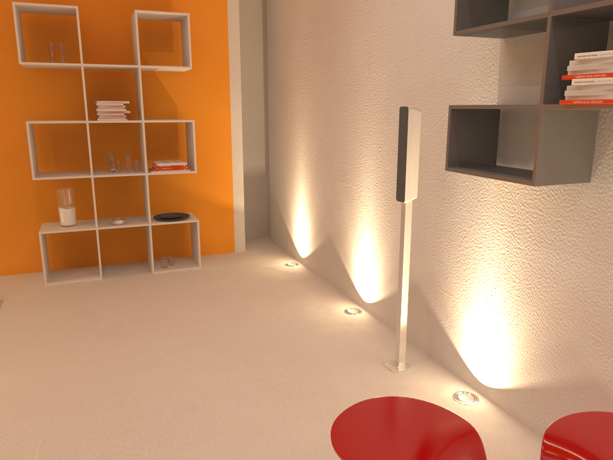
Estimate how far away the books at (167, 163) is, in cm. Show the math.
Edges: (152, 164), (186, 162)
Physical span ≈ 27.6 cm
Span in pixels = √((186 − 152)² + (164 − 162)²) = 34 px
Focal length ≈ 530 px
Distance from the camera = focal length × physical span ÷ span in pixels = 530 × 27.6 ÷ 34 = 430.2 cm
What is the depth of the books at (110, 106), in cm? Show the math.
Edges: (95, 106), (126, 106)
Physical span ≈ 23.1 cm
Span in pixels = 126 − 95 = 31 px
Distance from the camera = focal length × physical span ÷ span in pixels = 530 × 23.1 ÷ 31 = 394.9 cm
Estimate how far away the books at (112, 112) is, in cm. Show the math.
Edges: (96, 112), (130, 112)
Physical span ≈ 25.5 cm
Span in pixels = 130 − 96 = 34 px
Distance from the camera = focal length × physical span ÷ span in pixels = 530 × 25.5 ÷ 34 = 397.5 cm
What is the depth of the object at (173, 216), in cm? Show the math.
Edges: (160, 216), (184, 214)
Physical span ≈ 20.4 cm
Span in pixels = √((184 − 160)² + (216 − 214)²) = 24 px
Distance from the camera = focal length × physical span ÷ span in pixels = 530 × 20.4 ÷ 24 = 450.5 cm
